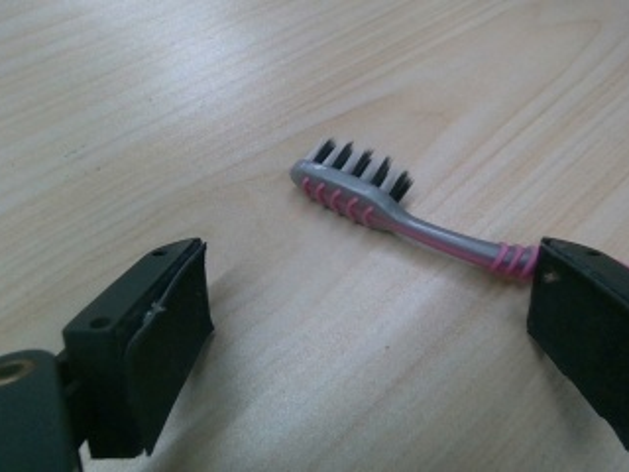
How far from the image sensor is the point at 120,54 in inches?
6.00

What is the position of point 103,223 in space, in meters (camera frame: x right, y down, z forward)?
(-0.058, -0.004, 0.119)

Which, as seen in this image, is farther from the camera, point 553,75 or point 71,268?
point 553,75

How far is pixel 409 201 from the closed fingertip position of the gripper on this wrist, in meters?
0.02

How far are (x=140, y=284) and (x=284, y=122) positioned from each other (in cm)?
8.0

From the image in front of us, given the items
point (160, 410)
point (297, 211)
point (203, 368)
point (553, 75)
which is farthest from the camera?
point (553, 75)

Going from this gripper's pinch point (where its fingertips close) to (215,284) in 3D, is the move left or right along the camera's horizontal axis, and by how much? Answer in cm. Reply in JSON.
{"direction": "left", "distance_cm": 3.9}

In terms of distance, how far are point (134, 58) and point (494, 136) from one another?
0.12 meters

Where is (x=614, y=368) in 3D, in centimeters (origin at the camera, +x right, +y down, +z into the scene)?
(4.8, 2.1, 6.6)

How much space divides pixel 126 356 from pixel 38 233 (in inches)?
3.00

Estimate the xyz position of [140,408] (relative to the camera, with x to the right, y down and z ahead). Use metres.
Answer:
(-0.026, 0.026, 0.065)

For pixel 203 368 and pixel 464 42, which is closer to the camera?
pixel 203 368

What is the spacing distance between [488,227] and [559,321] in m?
0.04

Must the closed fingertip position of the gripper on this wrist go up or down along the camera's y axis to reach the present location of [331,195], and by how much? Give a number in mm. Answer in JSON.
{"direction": "up", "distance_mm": 18}

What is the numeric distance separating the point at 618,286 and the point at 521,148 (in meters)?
0.07

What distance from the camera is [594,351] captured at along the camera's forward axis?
2.77 inches

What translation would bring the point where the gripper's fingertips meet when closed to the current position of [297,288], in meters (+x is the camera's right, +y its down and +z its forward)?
(-0.018, 0.006, -0.004)

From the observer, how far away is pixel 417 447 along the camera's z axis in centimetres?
9.0

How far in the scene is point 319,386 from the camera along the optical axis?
0.10 meters

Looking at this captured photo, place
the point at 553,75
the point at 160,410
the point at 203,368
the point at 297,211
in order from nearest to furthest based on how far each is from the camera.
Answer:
the point at 160,410 < the point at 203,368 < the point at 297,211 < the point at 553,75

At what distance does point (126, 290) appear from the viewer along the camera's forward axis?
70 mm

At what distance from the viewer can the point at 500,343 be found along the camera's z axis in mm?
101

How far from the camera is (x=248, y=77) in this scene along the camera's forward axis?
0.15 m

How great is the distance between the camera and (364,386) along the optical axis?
0.10m

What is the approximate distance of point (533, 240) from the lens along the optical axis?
114mm

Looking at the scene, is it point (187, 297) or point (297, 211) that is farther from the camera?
point (297, 211)

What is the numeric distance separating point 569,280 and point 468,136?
0.07 meters
